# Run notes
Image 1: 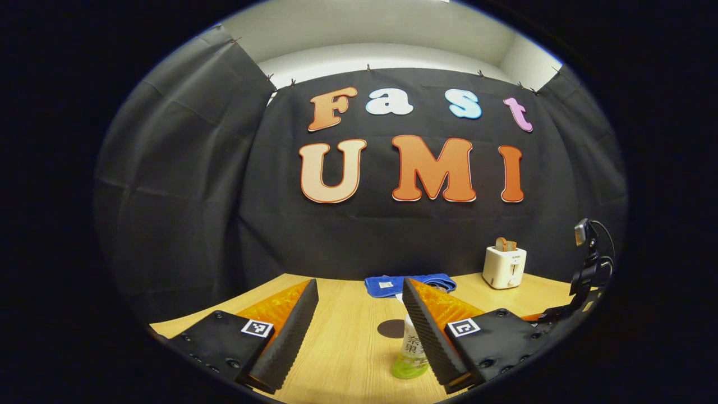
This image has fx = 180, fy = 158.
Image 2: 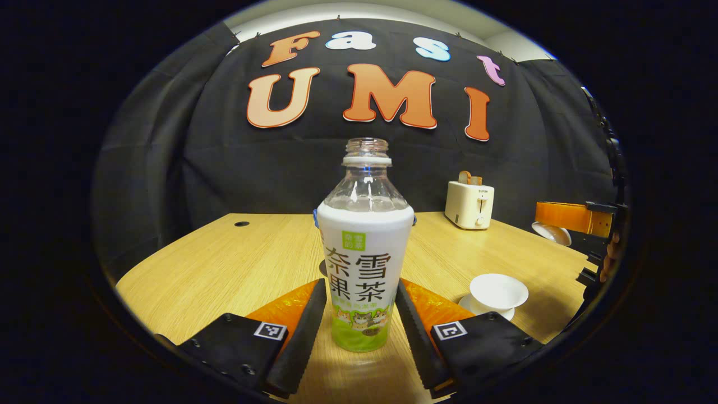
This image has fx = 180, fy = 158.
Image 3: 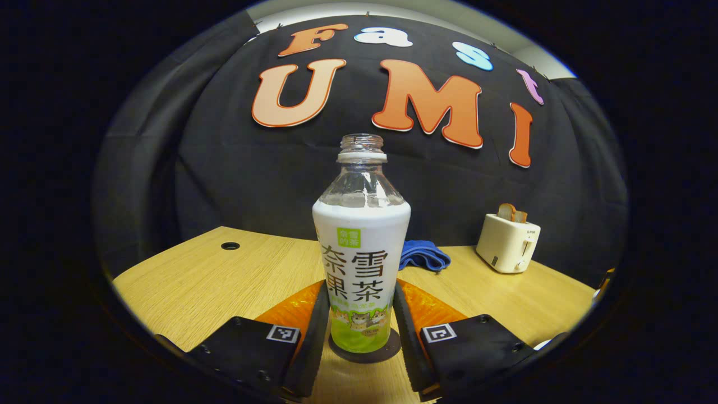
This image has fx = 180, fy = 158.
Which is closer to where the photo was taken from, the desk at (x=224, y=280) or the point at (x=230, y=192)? the desk at (x=224, y=280)
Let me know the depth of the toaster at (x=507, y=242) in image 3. 13 inches
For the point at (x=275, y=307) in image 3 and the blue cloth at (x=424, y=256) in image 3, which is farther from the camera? the blue cloth at (x=424, y=256) in image 3
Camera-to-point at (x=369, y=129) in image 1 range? 30 inches
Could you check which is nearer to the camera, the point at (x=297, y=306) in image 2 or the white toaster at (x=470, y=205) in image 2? the point at (x=297, y=306) in image 2
